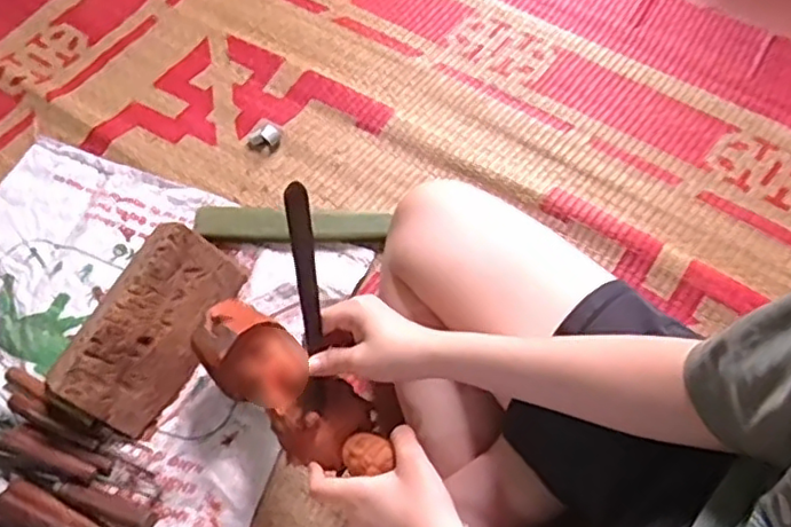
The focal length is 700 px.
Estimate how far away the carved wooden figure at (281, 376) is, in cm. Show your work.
Opposite edges: (207, 310), (390, 470)
Real size ≈ 22.3 cm
Size in pixels = √((390 - 207)² + (470 - 310)²) = 243 px
Depth = focal length × real size / size in pixels = 700 × 22.3 / 243 = 64.2 cm
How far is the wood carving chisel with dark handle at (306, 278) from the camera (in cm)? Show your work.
Opposite edges: (293, 181), (317, 352)
Real size ≈ 14.2 cm
Size in pixels = √((317 - 293)² + (352 - 181)²) = 173 px
Depth = focal length × real size / size in pixels = 700 × 14.2 / 173 = 57.5 cm
